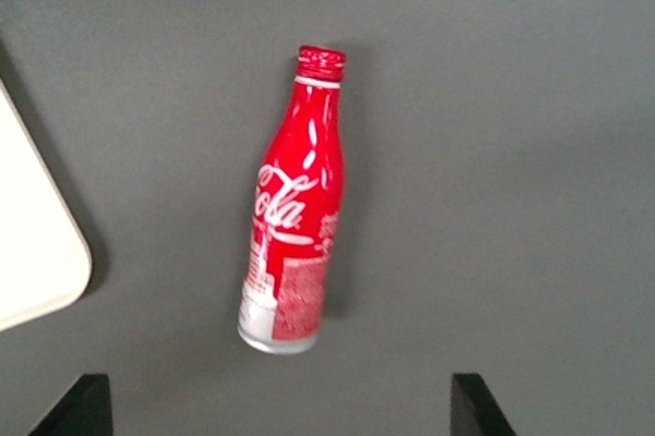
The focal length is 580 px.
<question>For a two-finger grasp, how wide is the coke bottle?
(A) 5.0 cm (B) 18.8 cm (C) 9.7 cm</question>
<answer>A</answer>
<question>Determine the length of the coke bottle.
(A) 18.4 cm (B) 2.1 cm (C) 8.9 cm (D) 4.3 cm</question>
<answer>A</answer>
